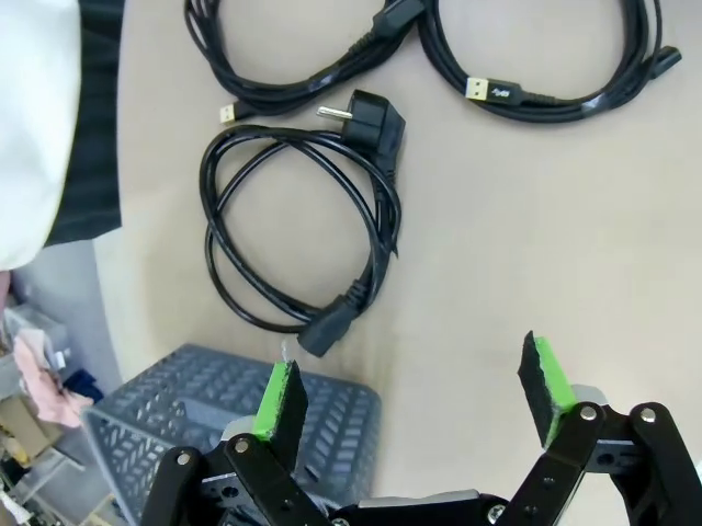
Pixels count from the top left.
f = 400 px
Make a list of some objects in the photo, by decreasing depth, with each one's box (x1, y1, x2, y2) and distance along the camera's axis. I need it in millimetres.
pink cloth: [13, 329, 92, 427]; 1791 mm
gray plastic basket: [82, 345, 381, 526]; 271 mm
black USB cable: [200, 90, 405, 356]; 225 mm
black power cable: [418, 0, 681, 124]; 208 mm
black power cable: [184, 0, 424, 123]; 204 mm

